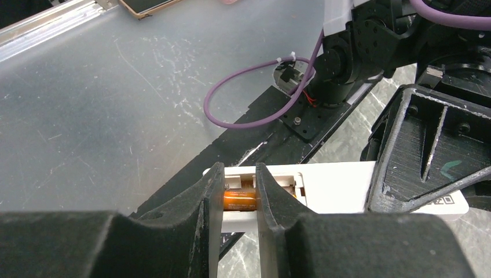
How far is the orange battery at (240, 200) from my fingertips?
Answer:
Looks like 19 millimeters.
